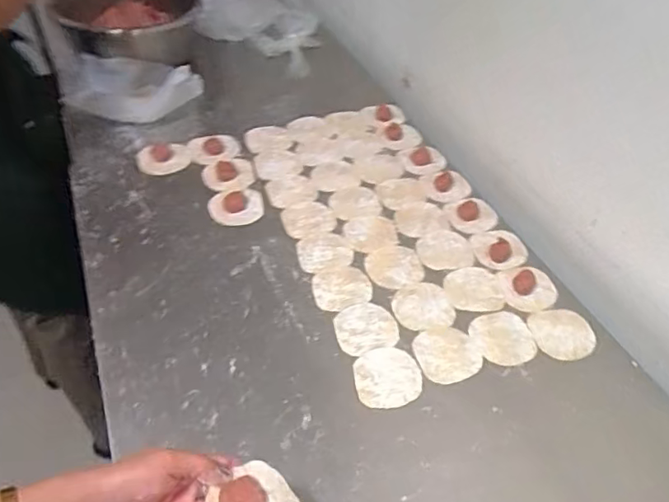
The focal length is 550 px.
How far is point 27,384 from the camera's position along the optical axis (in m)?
1.55

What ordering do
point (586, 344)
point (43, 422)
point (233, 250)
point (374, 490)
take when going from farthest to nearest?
1. point (43, 422)
2. point (233, 250)
3. point (586, 344)
4. point (374, 490)

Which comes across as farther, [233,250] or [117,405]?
[233,250]

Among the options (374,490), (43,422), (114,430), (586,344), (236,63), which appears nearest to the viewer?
(374,490)

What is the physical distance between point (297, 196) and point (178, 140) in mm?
275

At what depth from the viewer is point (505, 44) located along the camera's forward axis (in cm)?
85.3

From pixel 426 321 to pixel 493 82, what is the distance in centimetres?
45.7

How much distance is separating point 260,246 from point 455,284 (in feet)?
0.94

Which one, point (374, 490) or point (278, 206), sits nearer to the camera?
point (374, 490)

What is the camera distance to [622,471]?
0.57 m

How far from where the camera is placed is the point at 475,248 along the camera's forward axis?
81.4cm

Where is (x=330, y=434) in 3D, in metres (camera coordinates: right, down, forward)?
(-0.003, 0.202, 0.611)

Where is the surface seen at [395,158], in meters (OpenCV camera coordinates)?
(0.109, -0.165, 0.982)

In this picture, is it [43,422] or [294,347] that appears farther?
[43,422]

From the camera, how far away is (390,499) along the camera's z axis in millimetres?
561

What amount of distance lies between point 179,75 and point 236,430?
656 mm

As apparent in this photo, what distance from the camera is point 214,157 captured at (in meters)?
0.97

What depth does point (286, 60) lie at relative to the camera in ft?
4.09

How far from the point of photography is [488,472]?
58.4cm

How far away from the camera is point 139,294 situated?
0.75 metres

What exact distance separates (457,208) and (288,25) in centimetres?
74.1

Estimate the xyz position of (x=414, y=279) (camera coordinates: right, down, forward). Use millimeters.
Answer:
(115, 41, 781)

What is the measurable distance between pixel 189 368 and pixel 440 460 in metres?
0.31
